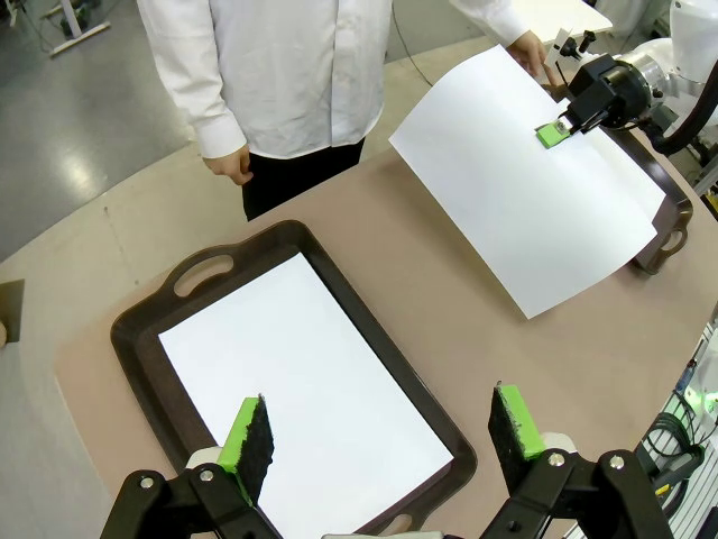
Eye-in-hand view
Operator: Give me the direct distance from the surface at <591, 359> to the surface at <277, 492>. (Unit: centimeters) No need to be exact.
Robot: About 45 centimeters.
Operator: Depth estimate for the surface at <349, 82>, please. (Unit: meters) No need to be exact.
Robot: I'd estimate 0.63 meters.
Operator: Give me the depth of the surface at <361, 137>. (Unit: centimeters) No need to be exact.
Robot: It's about 77 centimeters away.
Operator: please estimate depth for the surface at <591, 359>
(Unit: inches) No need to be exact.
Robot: Somewhere near 20 inches.
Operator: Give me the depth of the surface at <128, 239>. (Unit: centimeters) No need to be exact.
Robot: Close to 144 centimeters.
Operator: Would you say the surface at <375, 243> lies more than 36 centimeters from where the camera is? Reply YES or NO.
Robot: YES.
